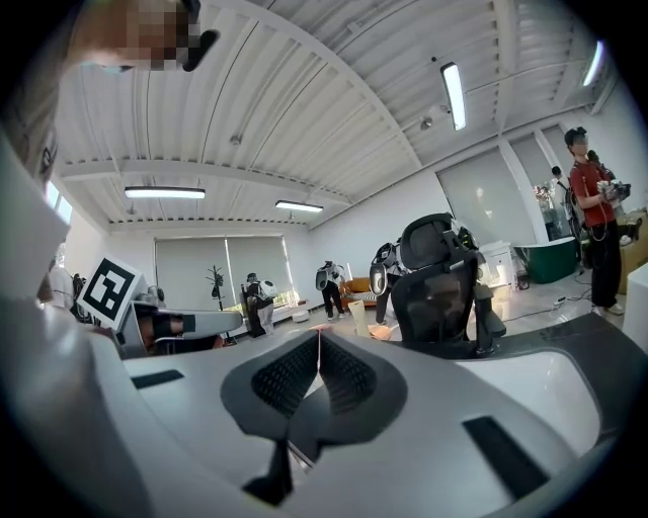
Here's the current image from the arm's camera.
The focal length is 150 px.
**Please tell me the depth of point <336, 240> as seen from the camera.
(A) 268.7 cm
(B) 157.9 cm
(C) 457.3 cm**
C

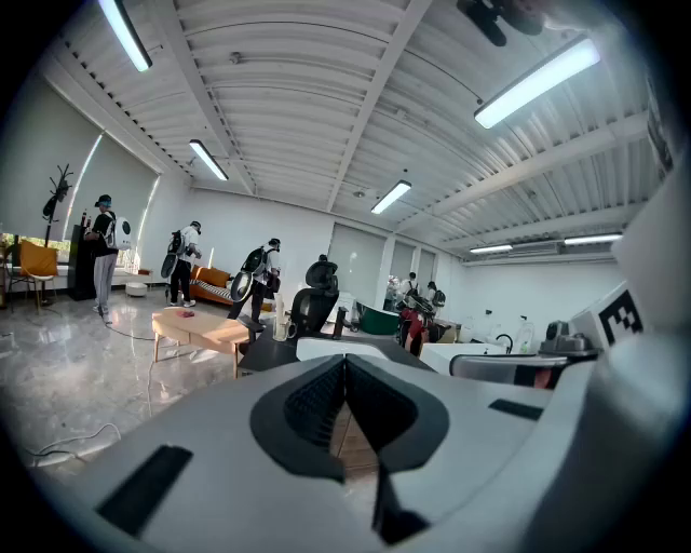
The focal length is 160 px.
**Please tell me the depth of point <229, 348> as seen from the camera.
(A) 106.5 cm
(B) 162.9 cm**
A

